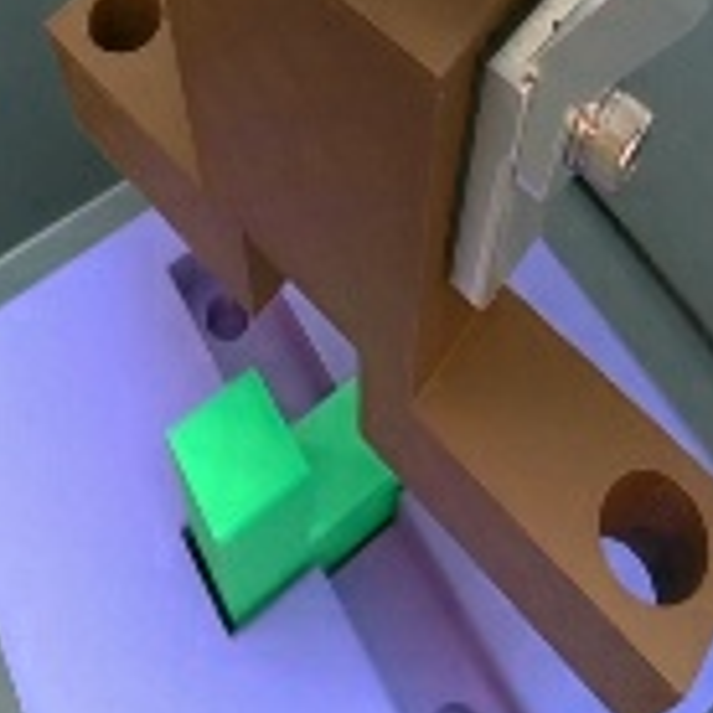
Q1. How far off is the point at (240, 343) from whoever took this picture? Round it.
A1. Roughly 0.33 m

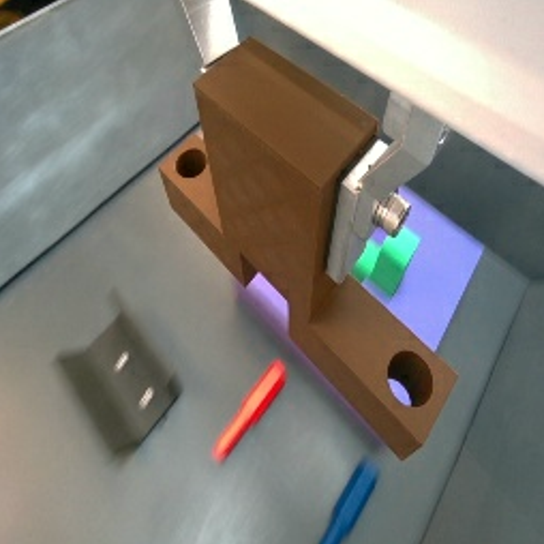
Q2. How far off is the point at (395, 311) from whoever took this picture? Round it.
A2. Roughly 0.39 m

